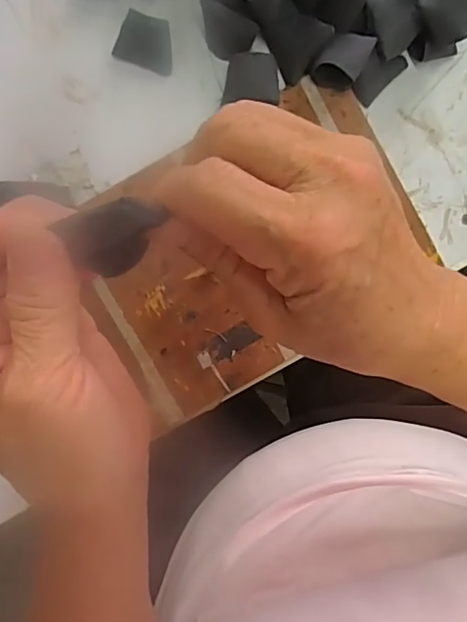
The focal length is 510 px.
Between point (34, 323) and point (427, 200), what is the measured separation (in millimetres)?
328

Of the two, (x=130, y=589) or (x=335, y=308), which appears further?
(x=130, y=589)

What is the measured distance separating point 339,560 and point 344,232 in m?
0.189

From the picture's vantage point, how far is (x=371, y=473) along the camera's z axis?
339 mm

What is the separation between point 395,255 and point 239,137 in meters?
0.061

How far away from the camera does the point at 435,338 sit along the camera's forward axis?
17.9 centimetres

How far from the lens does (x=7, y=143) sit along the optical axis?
1.315 feet

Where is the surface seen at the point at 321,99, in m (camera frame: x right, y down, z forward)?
(0.065, -0.155, 0.379)

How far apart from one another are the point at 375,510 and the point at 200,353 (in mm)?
167

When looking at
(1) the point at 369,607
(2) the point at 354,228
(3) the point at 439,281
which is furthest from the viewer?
(1) the point at 369,607

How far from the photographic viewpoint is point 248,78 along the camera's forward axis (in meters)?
0.374

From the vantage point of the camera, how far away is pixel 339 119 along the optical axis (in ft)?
1.250

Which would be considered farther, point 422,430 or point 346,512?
point 422,430

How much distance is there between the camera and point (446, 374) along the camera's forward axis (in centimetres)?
18.8

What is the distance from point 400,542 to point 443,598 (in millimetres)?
45

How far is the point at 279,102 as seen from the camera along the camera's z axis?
379 millimetres

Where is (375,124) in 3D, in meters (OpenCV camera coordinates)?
(0.108, -0.141, 0.391)

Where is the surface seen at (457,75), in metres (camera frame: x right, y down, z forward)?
(0.171, -0.179, 0.392)

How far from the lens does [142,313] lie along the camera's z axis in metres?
0.388

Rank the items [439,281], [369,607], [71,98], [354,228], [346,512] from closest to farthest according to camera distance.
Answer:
1. [354,228]
2. [439,281]
3. [369,607]
4. [346,512]
5. [71,98]

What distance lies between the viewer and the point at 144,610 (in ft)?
0.807

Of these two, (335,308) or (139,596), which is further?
(139,596)

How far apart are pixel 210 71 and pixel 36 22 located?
0.137 meters
